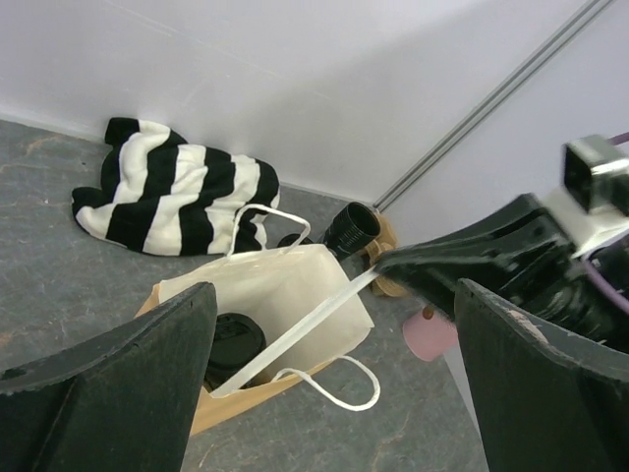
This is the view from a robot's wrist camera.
Depth reading at the bag seen at (309, 280)?
533 mm
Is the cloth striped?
Yes, it's striped.
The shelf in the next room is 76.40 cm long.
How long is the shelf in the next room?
The shelf in the next room is 76.40 cm long.
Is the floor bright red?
No, it's grey.
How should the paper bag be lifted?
Gently, by both handles, keeping it upright.
